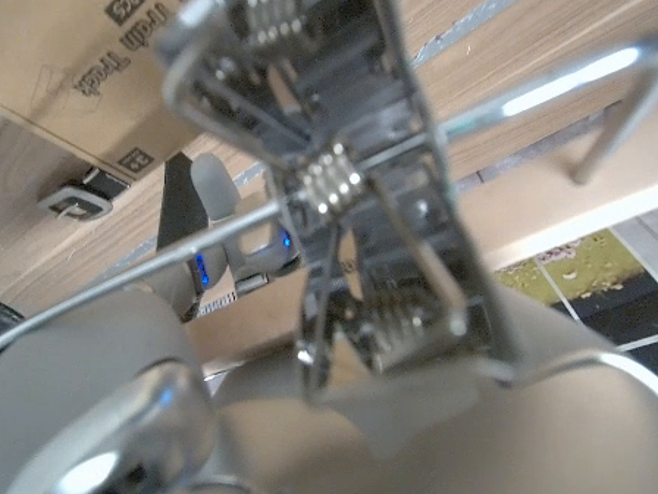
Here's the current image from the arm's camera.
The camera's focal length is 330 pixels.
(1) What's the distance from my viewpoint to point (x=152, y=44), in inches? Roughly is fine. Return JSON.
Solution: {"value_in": 6}
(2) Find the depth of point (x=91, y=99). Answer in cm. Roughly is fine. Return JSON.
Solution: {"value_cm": 17}
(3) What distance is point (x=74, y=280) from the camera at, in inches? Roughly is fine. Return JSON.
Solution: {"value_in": 18}
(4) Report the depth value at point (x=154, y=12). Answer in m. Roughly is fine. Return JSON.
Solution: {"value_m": 0.15}
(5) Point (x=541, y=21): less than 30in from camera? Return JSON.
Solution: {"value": true}
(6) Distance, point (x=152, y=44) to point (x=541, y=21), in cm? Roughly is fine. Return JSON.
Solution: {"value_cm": 34}
